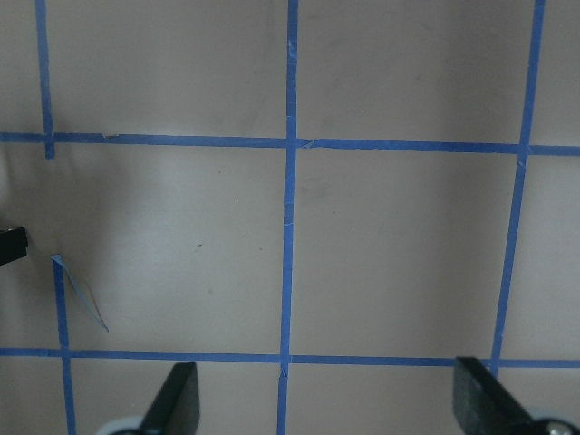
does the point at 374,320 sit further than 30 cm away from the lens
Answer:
yes
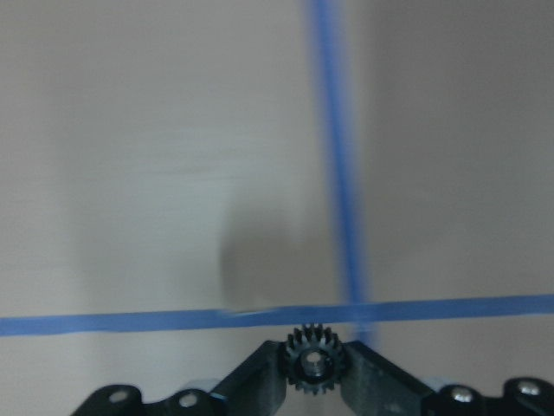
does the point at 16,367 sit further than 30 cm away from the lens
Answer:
no
